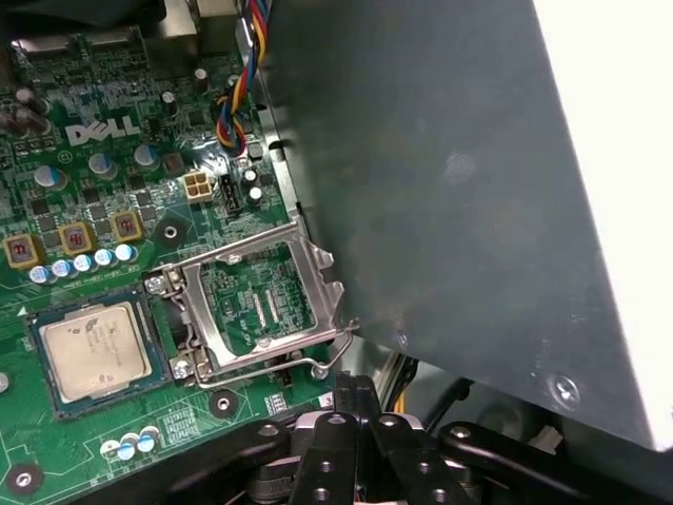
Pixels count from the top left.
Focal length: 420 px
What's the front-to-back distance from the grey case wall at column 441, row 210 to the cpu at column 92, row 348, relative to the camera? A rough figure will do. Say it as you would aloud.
Seven centimetres
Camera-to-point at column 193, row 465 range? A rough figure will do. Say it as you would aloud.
Nine centimetres
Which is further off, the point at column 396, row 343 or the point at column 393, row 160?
The point at column 396, row 343
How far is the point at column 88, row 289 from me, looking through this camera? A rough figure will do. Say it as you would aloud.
Sixteen centimetres
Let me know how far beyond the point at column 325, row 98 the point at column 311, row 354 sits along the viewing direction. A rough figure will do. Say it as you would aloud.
Five centimetres
